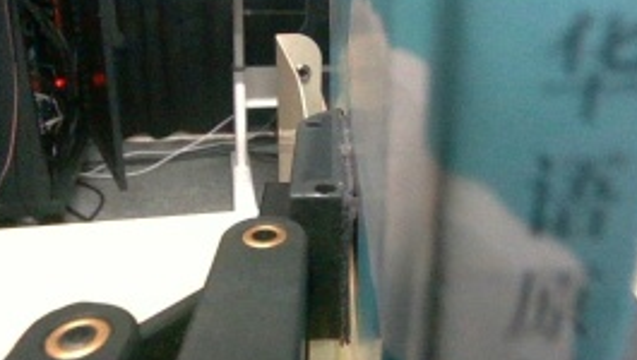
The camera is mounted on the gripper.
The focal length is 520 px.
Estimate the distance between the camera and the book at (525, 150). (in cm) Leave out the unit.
4
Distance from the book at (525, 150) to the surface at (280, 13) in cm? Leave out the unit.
188
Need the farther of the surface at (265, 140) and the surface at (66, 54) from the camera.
surface at (265, 140)
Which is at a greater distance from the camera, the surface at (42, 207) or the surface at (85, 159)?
surface at (85, 159)
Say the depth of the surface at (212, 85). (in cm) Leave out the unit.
199
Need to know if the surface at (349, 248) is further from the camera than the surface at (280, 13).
no
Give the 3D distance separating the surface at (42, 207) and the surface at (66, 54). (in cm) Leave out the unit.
59
